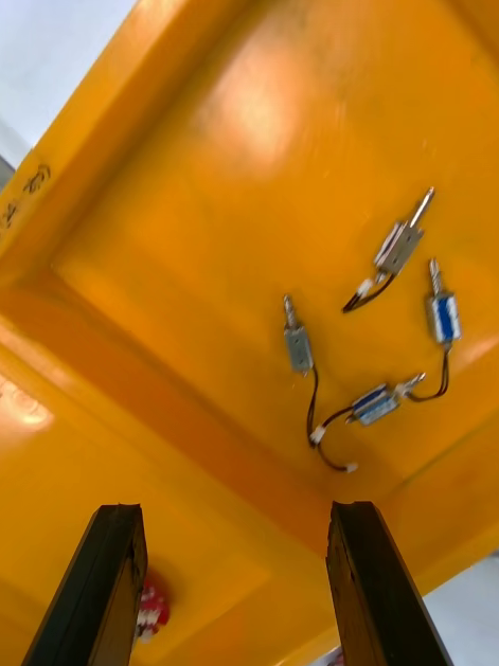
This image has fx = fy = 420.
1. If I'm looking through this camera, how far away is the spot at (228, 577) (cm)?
Close to 36.4cm.
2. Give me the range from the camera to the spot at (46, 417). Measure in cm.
30.7cm from the camera.
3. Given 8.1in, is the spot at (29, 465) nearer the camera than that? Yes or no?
no
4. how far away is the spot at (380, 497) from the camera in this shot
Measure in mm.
It's 330mm away.
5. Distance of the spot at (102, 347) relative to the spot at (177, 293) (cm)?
About 5.9cm, straight-line.
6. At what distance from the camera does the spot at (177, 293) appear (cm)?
Roughly 27.4cm.
